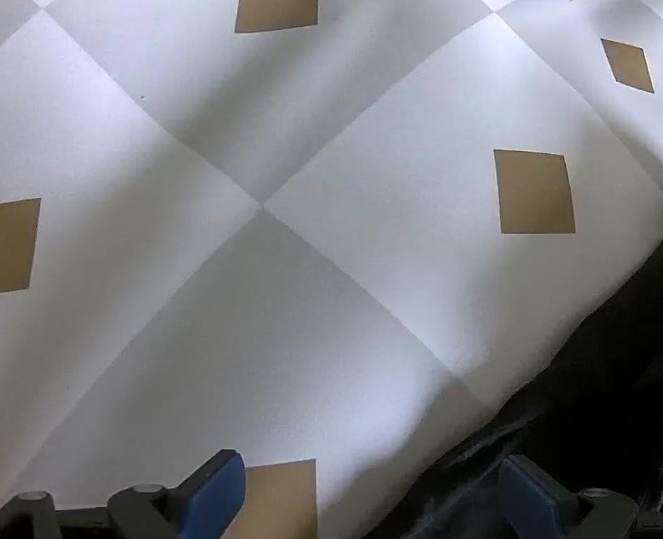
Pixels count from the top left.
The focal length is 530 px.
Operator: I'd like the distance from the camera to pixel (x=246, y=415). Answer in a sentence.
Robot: That's 191 millimeters.
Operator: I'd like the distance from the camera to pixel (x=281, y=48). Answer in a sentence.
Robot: That's 251 millimeters.
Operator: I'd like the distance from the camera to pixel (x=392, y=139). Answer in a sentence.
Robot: That's 235 millimeters.
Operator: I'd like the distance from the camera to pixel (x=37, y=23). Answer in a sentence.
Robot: That's 224 millimeters.
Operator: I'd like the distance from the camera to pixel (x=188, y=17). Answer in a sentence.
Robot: That's 248 millimeters.
